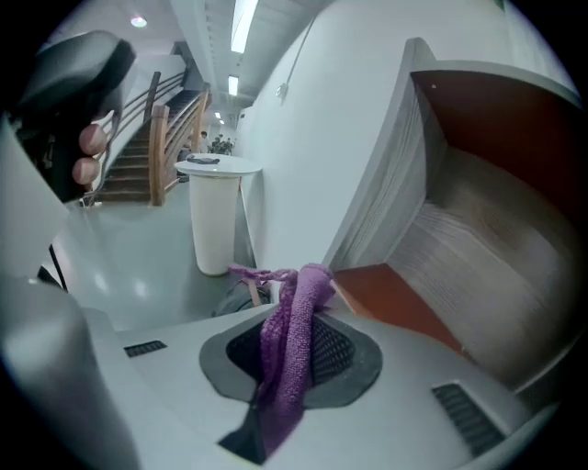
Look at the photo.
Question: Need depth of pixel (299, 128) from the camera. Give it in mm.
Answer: Estimated at 487 millimetres.

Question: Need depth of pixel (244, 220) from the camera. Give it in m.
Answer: Around 1.551 metres.

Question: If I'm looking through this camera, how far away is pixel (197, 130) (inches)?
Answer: About 81.4 inches.

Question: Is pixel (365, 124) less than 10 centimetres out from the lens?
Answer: No.

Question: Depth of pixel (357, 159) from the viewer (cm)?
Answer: Roughly 25.7 centimetres.

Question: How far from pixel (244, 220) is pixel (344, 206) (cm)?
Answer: Estimated: 143.9 centimetres.

